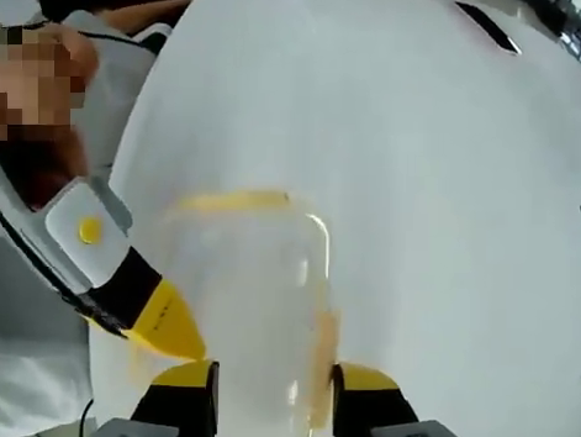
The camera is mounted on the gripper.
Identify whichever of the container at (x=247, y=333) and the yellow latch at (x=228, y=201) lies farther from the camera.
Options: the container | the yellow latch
the yellow latch
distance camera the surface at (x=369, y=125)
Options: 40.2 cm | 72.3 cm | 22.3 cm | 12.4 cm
22.3 cm
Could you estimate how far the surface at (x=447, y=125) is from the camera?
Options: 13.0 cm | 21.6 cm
21.6 cm
